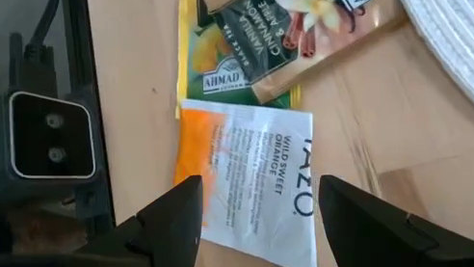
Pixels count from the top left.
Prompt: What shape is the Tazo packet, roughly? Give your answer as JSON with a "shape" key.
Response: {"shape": "square"}

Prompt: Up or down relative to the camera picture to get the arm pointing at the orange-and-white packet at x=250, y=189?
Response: Go down.

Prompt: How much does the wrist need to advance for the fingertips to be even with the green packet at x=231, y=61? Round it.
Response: Still 2 inches.

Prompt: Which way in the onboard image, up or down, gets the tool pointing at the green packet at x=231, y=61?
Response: Should be up.

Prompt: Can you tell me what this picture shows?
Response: A black two-fingered gripper is positioned over a white and orange Tazo tea packet on a wooden surface, with other tea packets, including an Ahmad one, lying just beyond it.

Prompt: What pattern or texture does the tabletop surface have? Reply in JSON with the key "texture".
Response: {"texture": "wood grain"}

